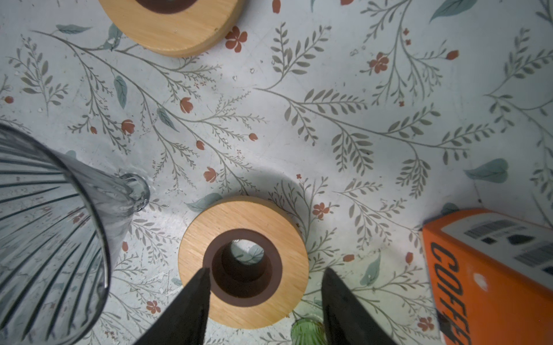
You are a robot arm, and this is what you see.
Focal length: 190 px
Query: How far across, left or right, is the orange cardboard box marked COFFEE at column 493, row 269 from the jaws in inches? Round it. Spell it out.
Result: five inches right
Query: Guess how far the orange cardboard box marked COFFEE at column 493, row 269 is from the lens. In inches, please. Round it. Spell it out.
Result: four inches
